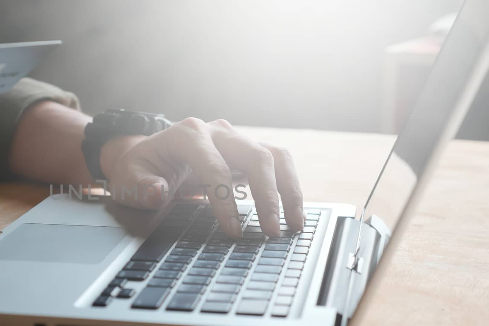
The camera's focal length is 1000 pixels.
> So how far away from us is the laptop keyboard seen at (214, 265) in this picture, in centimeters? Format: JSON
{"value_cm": 58.0}
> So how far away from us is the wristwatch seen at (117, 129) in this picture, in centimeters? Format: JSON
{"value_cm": 81.3}
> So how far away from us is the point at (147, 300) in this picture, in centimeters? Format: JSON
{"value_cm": 52.8}
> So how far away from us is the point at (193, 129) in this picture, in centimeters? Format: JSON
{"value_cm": 71.2}
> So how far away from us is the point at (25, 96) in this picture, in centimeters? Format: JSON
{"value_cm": 86.6}
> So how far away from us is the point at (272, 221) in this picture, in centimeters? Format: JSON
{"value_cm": 64.0}
